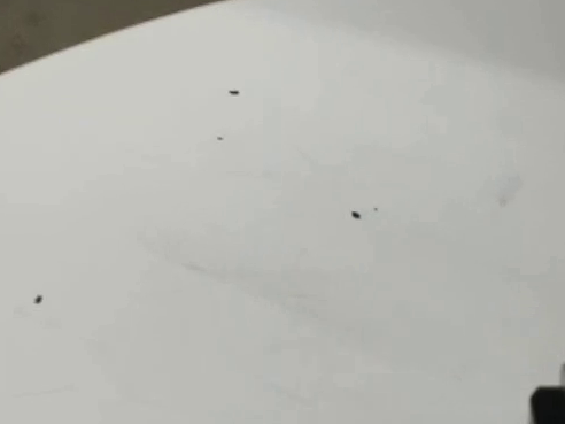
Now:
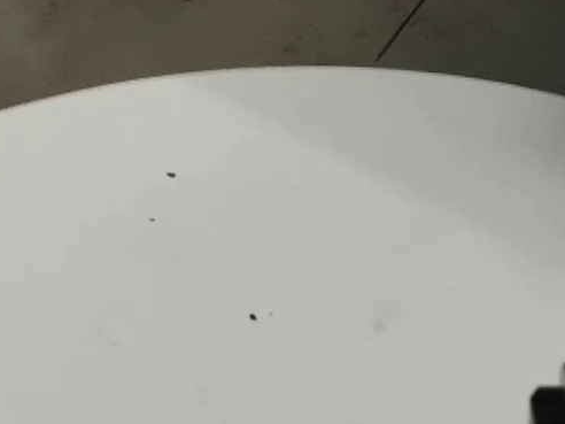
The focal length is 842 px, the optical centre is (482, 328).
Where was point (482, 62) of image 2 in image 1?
hidden
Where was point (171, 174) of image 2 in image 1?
[235, 91]
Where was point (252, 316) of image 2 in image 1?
[354, 214]
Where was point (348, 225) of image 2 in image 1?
[443, 112]
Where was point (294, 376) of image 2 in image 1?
[414, 271]
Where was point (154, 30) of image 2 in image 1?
hidden
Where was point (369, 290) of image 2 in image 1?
[481, 171]
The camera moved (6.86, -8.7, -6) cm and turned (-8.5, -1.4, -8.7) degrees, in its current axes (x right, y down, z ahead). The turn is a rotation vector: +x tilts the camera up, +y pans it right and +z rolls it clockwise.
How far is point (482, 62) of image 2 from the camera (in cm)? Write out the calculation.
Match in image 1: hidden, so can't triangulate
Depth by eye: about 124.7 cm
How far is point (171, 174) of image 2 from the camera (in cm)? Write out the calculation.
Match in image 1: (235, 91)
Lens distortion: small
Without the rotation = (235, 91) rotated by (8.5, 1.4, 8.7) degrees = (294, -84)
Shift in y = -84 - 174 = -258 px
Pixels from centre = -84 - 328 = -412 px
Depth = (focal length * move down - pixels from centre * move ahead) / shift = (842 * (-8.7) - (-412) * (-6)) / (-258) = (-7325.4 - 2472) / (-258) = -9797.4 / (-258) = 38.0 cm
